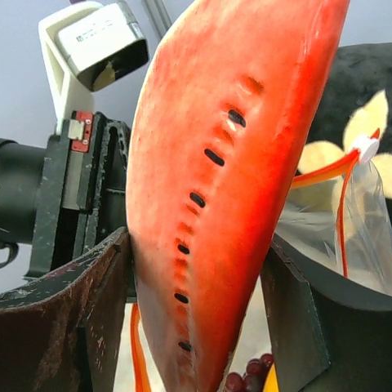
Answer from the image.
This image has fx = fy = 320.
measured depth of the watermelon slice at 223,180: 3.7 in
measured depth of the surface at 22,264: 25.1 in
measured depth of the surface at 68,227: 6.7 in
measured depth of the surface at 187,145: 4.0 in
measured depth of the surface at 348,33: 20.7 in
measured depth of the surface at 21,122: 22.9 in
